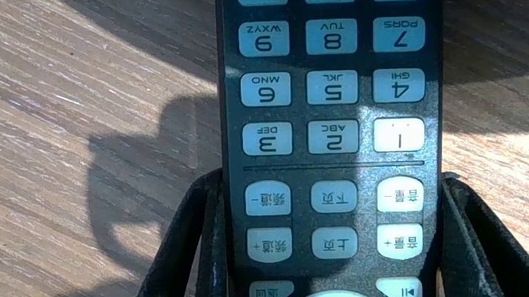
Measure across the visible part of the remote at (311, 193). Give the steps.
Physical size: about 4.0 cm
Edge pixels: (225, 193), (437, 193)
Size in the image = 437 - 225 = 212 px
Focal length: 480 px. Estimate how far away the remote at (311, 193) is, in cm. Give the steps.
Depth = focal length * physical size / size in the image = 480 * 4.0 / 212 = 9.1 cm
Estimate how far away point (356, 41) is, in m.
0.09
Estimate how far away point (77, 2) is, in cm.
13.0
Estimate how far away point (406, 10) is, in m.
0.09
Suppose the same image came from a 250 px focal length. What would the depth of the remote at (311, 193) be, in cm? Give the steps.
Depth = focal length * physical size / size in the image = 250 * 4.0 / 212 = 4.7 cm
